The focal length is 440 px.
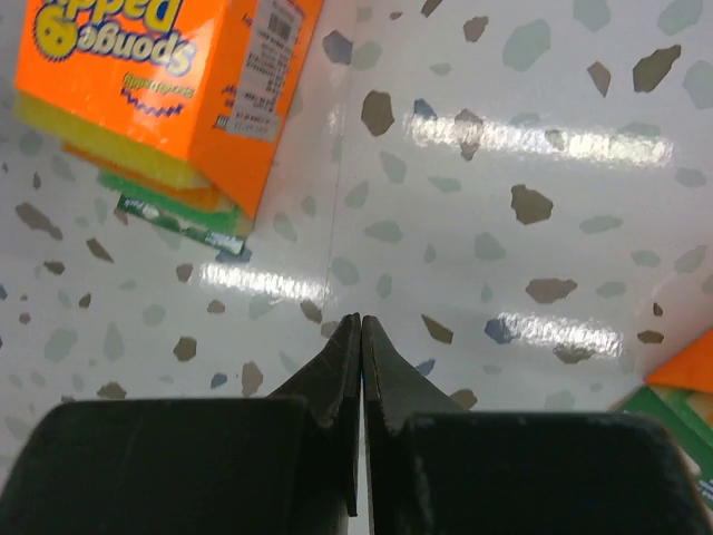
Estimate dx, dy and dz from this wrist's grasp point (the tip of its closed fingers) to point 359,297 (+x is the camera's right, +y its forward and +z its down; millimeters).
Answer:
(-2, 60, -7)

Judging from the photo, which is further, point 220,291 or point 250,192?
point 220,291

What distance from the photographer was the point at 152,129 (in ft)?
0.458

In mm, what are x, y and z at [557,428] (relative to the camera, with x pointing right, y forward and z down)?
(14, 32, 11)

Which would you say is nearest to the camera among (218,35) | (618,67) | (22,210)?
(218,35)

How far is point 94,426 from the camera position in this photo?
0.033 m

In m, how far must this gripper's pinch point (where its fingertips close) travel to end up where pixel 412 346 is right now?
0.066

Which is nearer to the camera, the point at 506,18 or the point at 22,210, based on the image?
the point at 506,18

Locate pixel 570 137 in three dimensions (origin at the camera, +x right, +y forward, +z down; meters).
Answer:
(0.085, 0.179, -0.056)

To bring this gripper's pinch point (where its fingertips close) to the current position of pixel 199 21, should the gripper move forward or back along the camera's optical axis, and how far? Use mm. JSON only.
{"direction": "back", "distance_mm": 19}

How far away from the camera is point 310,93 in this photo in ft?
0.640

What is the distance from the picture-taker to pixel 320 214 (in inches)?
8.06

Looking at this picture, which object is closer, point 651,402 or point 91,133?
point 91,133

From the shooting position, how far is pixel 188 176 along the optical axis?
14.8 centimetres

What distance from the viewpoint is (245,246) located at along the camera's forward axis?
0.704 feet

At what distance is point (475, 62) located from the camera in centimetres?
18.1

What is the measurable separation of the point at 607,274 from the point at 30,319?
30.2 cm

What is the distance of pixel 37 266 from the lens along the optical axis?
0.239m

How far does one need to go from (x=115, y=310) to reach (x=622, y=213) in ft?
0.829

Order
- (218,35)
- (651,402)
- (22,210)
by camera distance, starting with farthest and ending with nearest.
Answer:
(22,210), (651,402), (218,35)

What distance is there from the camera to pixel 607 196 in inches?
7.13

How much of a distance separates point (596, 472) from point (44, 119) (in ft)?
0.609

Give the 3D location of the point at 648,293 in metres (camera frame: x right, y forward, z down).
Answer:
(0.121, 0.185, 0.008)

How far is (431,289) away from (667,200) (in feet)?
0.339

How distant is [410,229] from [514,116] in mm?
64

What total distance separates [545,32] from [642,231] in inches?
3.56

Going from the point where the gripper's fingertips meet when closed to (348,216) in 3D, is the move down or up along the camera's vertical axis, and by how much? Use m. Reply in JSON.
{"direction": "up", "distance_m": 0.044}
